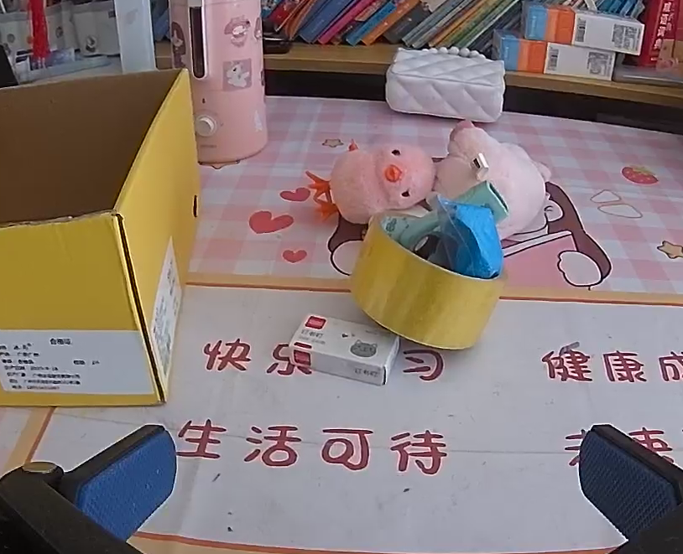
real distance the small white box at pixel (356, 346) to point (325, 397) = 3.3 cm
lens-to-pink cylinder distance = 50.7 cm
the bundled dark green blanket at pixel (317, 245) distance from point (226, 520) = not in the image
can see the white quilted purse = 1
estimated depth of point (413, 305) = 32.2 cm
